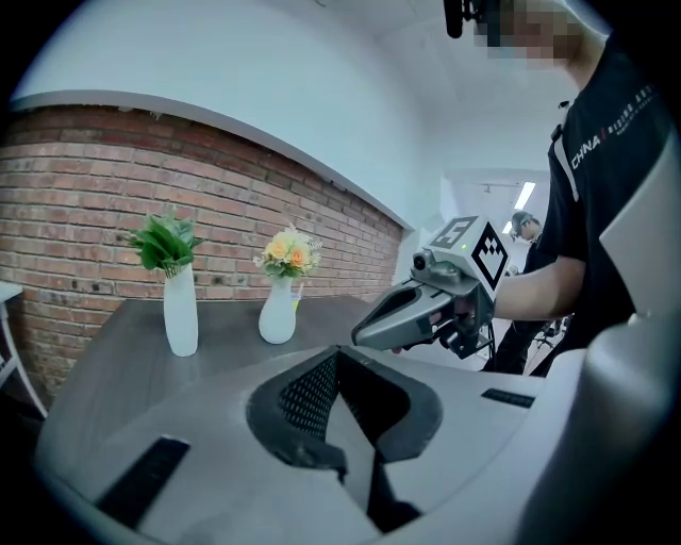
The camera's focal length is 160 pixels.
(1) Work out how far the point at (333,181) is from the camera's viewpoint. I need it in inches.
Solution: 34.8 inches
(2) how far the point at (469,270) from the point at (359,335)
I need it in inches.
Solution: 4.9 inches
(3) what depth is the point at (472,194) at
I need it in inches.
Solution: 111.3 inches
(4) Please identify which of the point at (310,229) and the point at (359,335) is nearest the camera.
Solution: the point at (359,335)
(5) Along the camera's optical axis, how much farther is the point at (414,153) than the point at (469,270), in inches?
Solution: 45.6 inches
